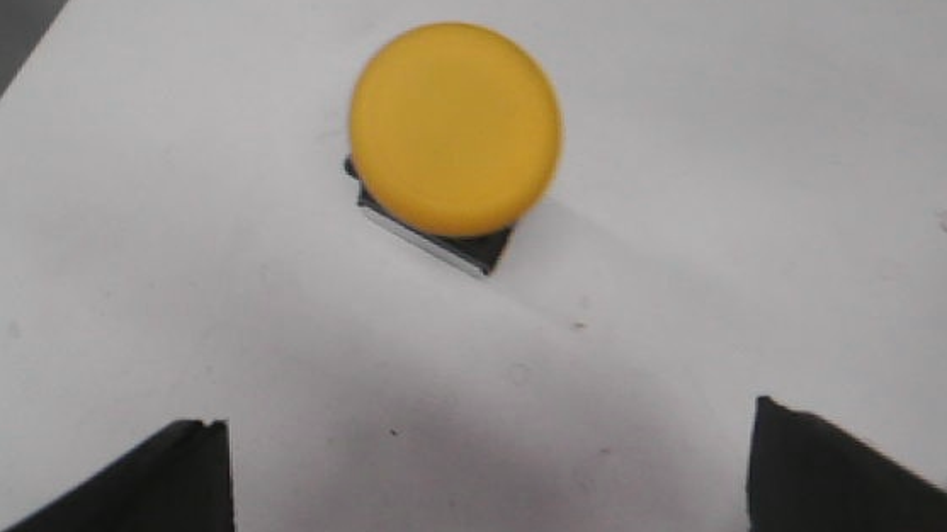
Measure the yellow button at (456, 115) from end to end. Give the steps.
Physical size ~ 3.9 cm
Opposite edges: (456, 24), (456, 235)
Size in the image = 235 - 24 = 211 px
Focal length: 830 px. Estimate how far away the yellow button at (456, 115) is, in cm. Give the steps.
Depth = focal length * physical size / size in the image = 830 * 3.9 / 211 = 15.3 cm
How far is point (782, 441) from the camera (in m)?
0.108
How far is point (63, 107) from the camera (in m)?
0.218
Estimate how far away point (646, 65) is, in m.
0.232
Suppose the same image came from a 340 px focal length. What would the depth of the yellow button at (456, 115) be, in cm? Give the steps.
Depth = focal length * physical size / size in the image = 340 * 3.9 / 211 = 6.3 cm
